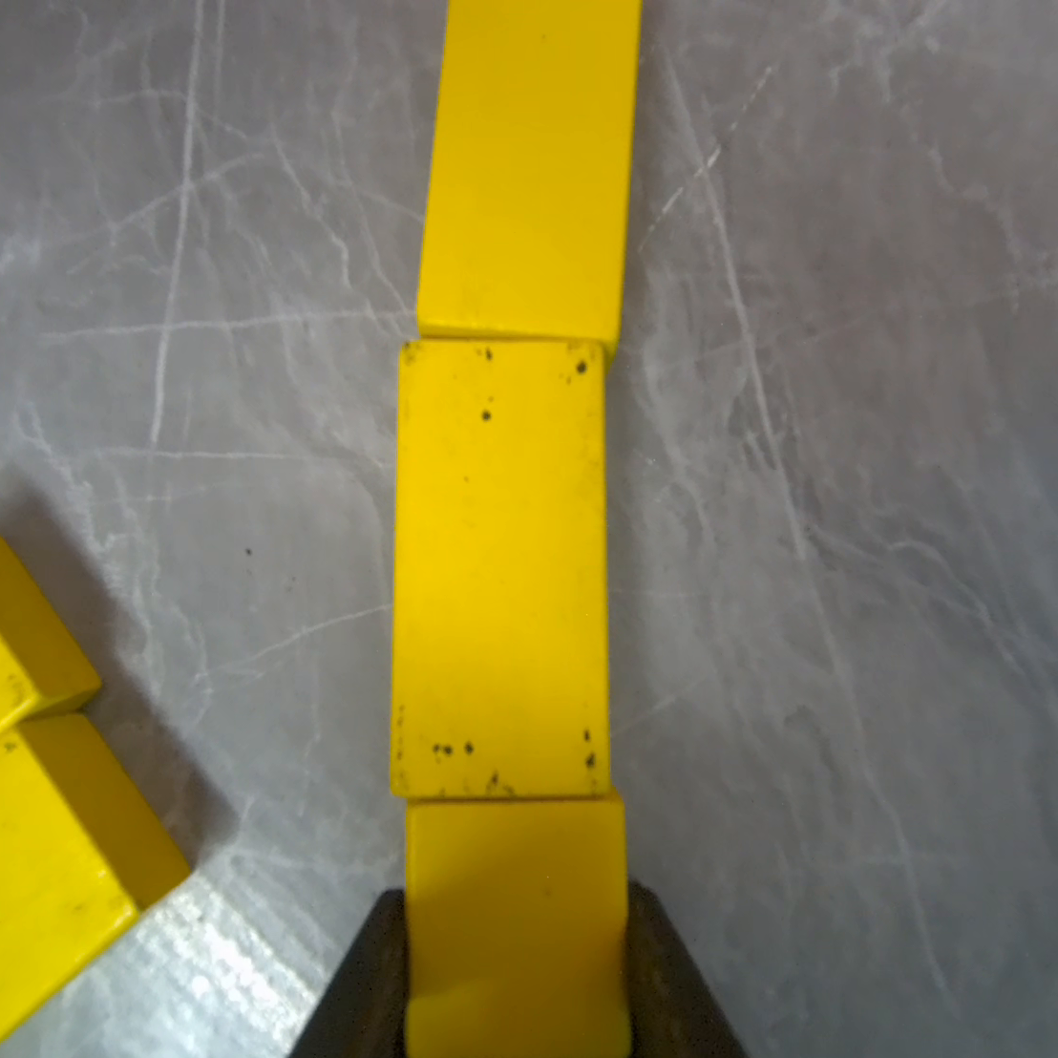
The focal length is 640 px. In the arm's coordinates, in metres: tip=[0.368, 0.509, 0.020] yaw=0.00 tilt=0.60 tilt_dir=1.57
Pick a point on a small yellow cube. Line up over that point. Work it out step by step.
Small yellow cube: at (515, 853)
Going straight down, the gripper lands at: (524, 926)
Error right in the picture ≈ -0.001 m
Error up in the picture ≈ 0.013 m
Picture right, in the arm's axes = (cos(yaw), sin(yaw)) = (cos(0.00), sin(0.00)) = (1.000, 0.000)
Picture up, in the arm's axes = (-sin(yaw), cos(yaw)) = (0.000, 1.000)
Move = error right · picture right + error up · picture up = -0.001 · (1.000, 0.000) + 0.013 · (0.000, 1.000) = (-0.001, 0.013) m
New position = tip + move = (0.368, 0.509) + (-0.001, 0.013) = (0.367, 0.522) m
Distance to move = √((-0.001)² + 0.013²) = 0.013 m
Lined up already (within 0.02 m)? 0.013 < 0.02, so yes
